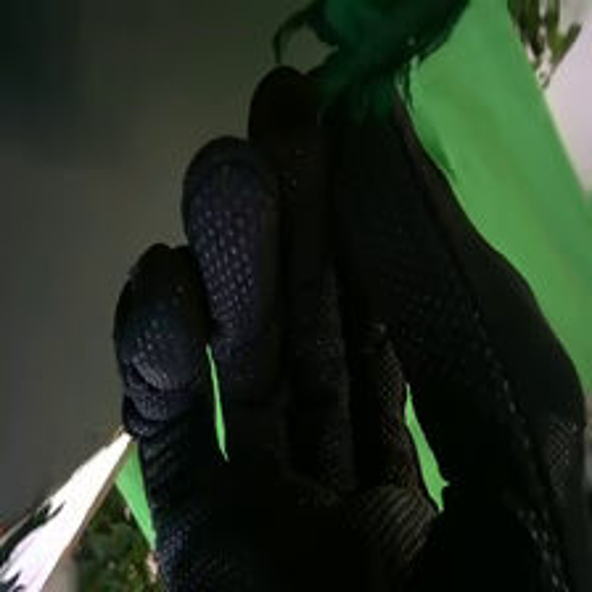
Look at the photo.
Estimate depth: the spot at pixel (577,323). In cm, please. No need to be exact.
Looks like 119 cm.
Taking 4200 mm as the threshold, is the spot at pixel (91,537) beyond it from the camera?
No.
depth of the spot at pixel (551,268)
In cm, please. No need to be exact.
That's 119 cm.
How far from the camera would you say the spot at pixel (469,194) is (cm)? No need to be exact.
About 122 cm from the camera.
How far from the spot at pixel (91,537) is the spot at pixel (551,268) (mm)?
The distance is about 3503 mm.
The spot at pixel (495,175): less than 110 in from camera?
Yes.
